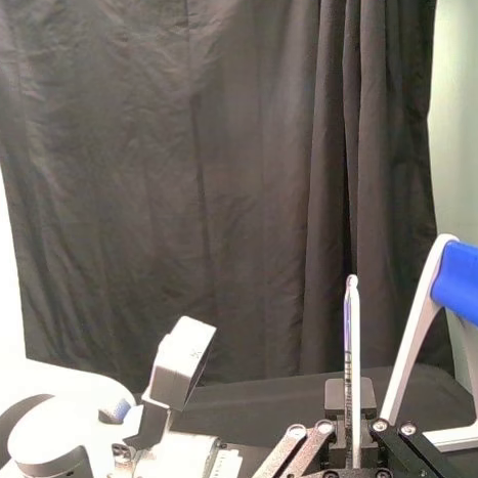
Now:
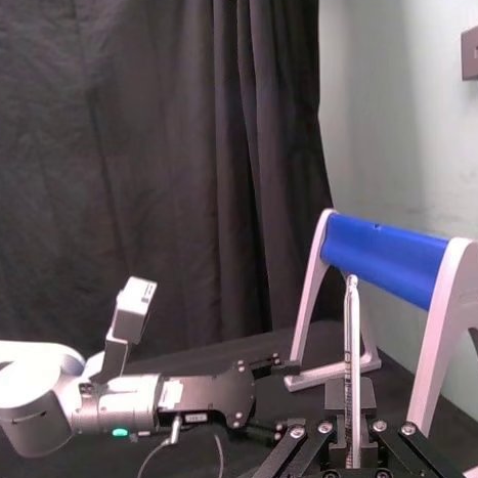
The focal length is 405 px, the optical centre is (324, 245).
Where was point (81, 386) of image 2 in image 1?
[114, 447]
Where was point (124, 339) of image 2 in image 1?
[164, 403]
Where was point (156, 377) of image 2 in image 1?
[211, 440]
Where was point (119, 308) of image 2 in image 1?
[159, 365]
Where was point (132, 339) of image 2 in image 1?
[174, 404]
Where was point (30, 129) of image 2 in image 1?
[137, 133]
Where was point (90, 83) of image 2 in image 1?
[194, 88]
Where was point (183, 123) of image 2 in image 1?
[280, 129]
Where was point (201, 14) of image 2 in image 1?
[307, 15]
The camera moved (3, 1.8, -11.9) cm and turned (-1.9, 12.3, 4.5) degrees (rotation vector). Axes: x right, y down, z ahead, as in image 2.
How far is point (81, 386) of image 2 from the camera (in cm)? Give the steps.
Same point in image 1: (114, 447)
Lens distortion: small
With the camera's turn undone = (114, 447) rotated by (1.9, -12.3, -4.5) degrees = (13, 480)
Shift in y = 480 - 386 = 94 px
Pixels from centre = 480 - 245 = 235 px
Depth = (focal length * move down - pixels from centre * move ahead) / shift = (405 * 1.8 - 235 * (-11.9)) / 94 = (729 - (-2796.5)) / 94 = 3525.5 / 94 = 37.5 cm
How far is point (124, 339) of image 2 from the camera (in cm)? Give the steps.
Same point in image 1: (164, 403)
Lens distortion: small
With the camera's turn undone = (164, 403) rotated by (1.9, -12.3, -4.5) degrees = (70, 422)
Shift in y = 422 - 339 = 83 px
Pixels from centre = 422 - 245 = 177 px
Depth = (focal length * move down - pixels from centre * move ahead) / shift = (405 * 1.8 - 177 * (-11.9)) / 83 = (729 - (-2106.3)) / 83 = 2835.3 / 83 = 34.2 cm
